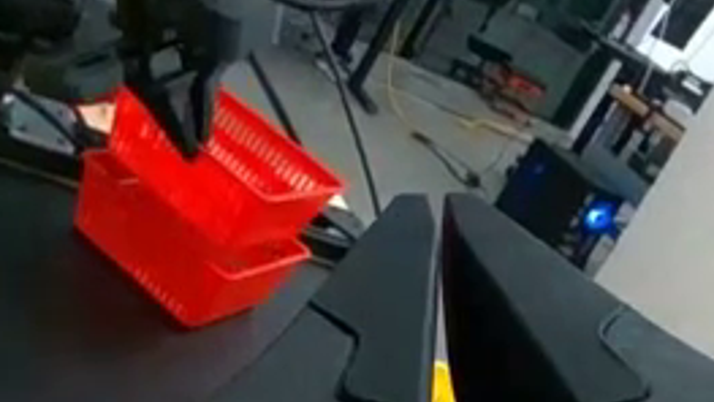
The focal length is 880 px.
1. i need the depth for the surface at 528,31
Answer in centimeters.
Estimated at 491.7 centimeters.
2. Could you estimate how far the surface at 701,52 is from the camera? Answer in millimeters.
The surface at 701,52 sits about 3963 millimeters away.
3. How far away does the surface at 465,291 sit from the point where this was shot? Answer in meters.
Its depth is about 0.091 meters.
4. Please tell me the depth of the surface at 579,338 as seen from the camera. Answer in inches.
The depth is 2.8 inches.
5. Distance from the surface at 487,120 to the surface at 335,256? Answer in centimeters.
Around 432.7 centimeters.
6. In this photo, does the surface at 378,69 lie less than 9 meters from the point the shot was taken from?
yes
